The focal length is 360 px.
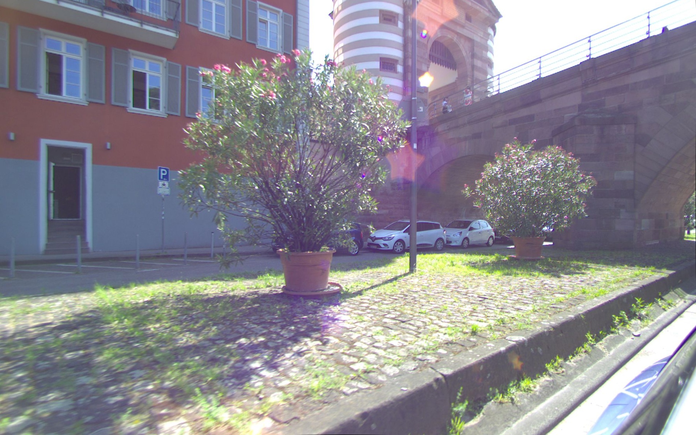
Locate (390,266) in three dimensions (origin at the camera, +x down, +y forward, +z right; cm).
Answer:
(115, 810, 107)

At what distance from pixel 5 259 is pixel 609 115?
20.1 m

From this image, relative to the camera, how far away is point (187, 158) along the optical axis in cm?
1525

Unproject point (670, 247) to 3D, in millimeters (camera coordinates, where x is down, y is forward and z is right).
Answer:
(1098, 12149, 11049)

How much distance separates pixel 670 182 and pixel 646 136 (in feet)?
7.90

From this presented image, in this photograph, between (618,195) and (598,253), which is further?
(618,195)

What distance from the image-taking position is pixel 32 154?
40.3 ft

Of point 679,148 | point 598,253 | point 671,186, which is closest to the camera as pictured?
point 598,253

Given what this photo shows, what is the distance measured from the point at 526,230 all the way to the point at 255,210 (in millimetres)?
7091

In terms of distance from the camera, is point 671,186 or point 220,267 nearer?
point 220,267

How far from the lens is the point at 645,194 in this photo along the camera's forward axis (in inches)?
485

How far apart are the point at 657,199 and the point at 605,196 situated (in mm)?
2640

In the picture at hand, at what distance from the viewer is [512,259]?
9.15 m

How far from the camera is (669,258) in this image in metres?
9.00

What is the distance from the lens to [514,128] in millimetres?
15913

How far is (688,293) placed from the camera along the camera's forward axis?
651 centimetres

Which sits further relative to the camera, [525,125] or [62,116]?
[525,125]

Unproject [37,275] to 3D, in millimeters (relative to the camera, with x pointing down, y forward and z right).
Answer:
(1528, 9211, -7817)

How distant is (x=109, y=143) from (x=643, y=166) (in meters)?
19.1

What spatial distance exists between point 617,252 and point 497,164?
517 cm

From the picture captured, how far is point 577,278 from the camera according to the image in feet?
20.1

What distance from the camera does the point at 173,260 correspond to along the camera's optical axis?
41.3 feet

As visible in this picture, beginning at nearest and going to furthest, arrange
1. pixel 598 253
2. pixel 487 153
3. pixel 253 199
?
pixel 253 199, pixel 598 253, pixel 487 153
